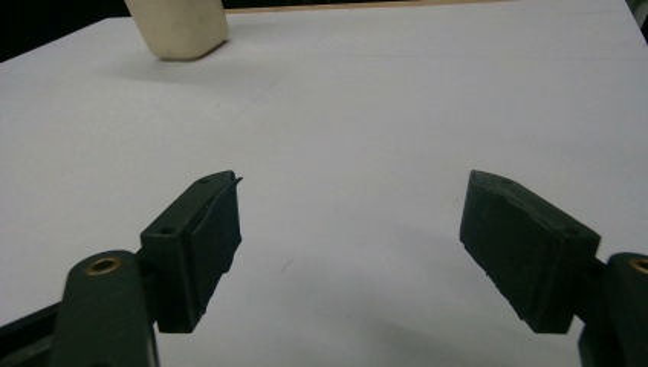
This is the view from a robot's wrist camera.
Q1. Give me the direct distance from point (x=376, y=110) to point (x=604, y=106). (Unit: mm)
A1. 141 mm

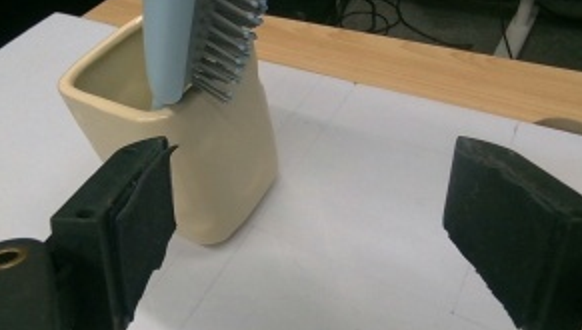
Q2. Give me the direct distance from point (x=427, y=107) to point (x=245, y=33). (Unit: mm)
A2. 206 mm

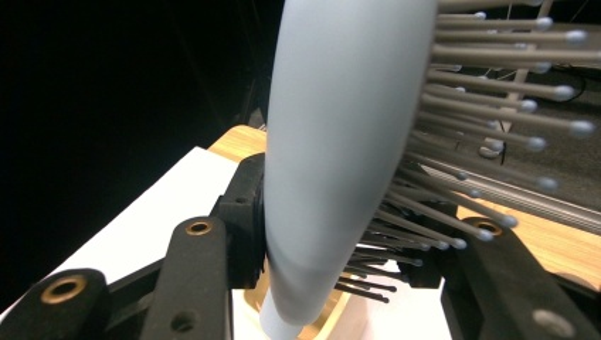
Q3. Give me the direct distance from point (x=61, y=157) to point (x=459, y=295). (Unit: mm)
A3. 1113 mm

